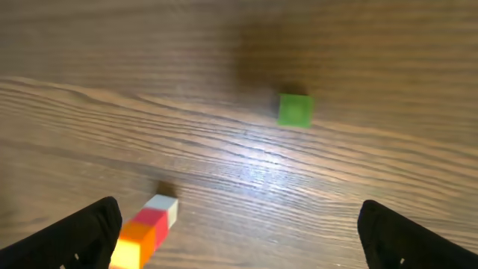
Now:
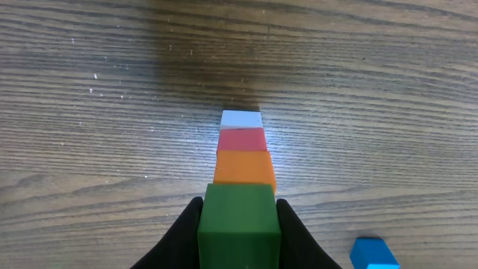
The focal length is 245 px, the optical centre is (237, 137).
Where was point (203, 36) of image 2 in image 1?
[147, 151]
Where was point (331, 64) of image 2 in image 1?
[219, 176]
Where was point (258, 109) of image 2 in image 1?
[176, 197]
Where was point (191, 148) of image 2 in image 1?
hidden
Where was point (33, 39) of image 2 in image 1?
[62, 141]
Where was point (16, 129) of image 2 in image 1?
[40, 187]
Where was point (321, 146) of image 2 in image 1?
[217, 228]
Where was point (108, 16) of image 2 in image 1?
[100, 135]
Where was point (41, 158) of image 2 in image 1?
[48, 207]
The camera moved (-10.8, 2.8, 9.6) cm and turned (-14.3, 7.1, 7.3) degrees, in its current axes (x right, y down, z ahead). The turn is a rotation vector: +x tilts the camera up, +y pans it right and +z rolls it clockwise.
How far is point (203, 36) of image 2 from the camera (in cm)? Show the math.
Match in image 1: (147, 151)
Lens distortion: small
Corrected for the turn = (147, 151) rotated by (14.3, -7.1, -7.3) degrees = (108, 103)
Disparity in x = 108 - 203 = -95 px
Pixels from centre = 108 - 237 = -129 px
Depth = (focal length × move right - pixels from centre × move ahead) / disparity = (245 × (-10.8) - (-129) × 9.6) / (-95) = (-2646 - (-1238.4)) / (-95) = -1407.6 / (-95) = 14.8 cm
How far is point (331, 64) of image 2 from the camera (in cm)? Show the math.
Match in image 1: (219, 176)
Lens distortion: small
Corrected for the turn = (219, 176) rotated by (14.3, -7.1, -7.3) degrees = (190, 119)
Disparity in x = 190 - 331 = -141 px
Pixels from centre = 190 - 237 = -47 px
Depth = (focal length × move right - pixels from centre × move ahead) / disparity = (245 × (-10.8) - (-47) × 9.6) / (-141) = (-2646 - (-451.2)) / (-141) = -2194.8 / (-141) = 15.6 cm
